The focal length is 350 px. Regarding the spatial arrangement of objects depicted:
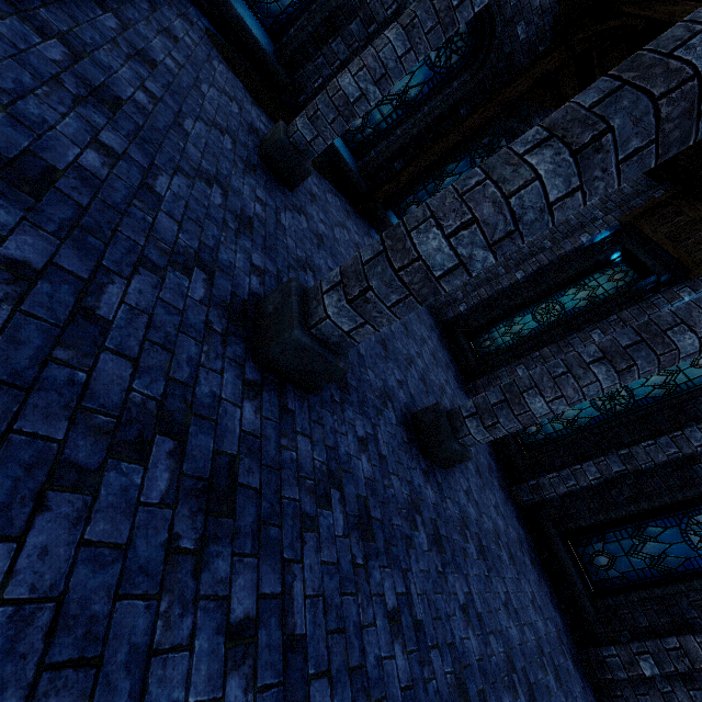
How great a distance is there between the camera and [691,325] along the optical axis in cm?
382

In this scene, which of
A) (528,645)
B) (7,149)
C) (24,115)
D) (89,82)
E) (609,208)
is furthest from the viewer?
(609,208)

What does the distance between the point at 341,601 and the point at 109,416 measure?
1.90 metres

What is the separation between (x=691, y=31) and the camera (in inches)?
74.3

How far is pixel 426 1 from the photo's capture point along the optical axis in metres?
4.42

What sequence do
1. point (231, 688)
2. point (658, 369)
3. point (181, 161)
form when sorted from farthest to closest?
point (658, 369), point (181, 161), point (231, 688)

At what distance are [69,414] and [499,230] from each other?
260 centimetres

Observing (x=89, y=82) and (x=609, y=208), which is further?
(x=609, y=208)

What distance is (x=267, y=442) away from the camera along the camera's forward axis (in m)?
2.55

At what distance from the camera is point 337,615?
2.30m

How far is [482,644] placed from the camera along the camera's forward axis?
3697mm

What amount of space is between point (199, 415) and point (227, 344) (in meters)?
0.69

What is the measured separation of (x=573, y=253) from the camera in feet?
34.4

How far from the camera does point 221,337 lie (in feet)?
8.83

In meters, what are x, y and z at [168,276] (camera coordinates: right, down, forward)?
(-1.32, -0.54, 2.54)

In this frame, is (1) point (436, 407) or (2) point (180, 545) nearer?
(2) point (180, 545)

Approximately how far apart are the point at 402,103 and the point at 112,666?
10665 millimetres

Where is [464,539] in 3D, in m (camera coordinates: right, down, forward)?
(1.52, 2.52, 4.71)

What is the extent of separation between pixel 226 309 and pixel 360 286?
1155 millimetres

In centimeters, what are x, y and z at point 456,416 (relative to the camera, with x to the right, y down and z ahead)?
(149, 92, 495)

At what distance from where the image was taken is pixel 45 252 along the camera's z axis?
1.88 m

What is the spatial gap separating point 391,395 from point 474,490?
263cm

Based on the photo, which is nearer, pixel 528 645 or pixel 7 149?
pixel 7 149
